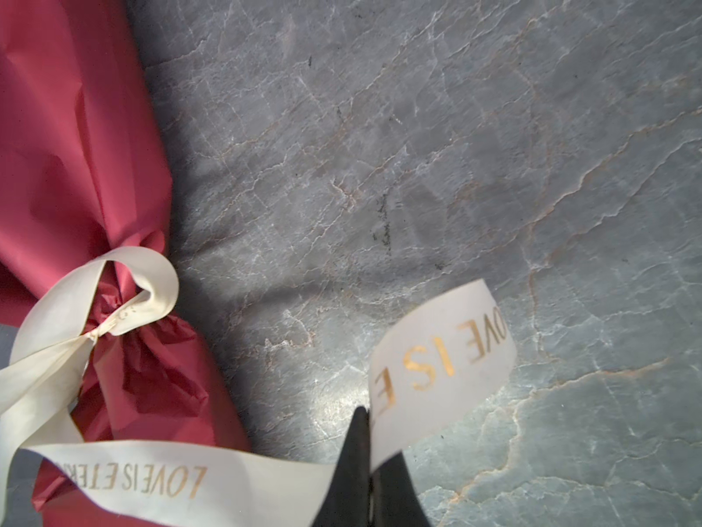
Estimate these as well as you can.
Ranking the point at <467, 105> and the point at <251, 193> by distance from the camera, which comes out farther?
point at <251, 193>
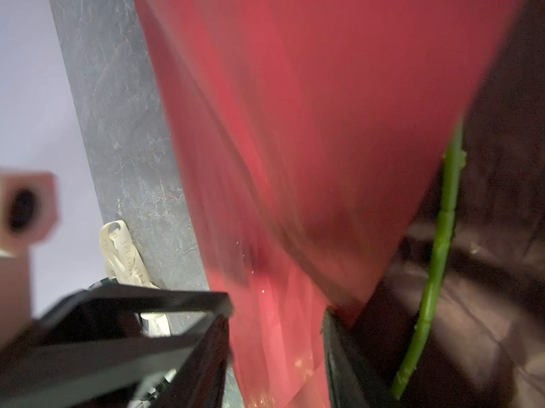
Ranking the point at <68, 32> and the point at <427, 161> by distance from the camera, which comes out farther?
point at <68, 32>
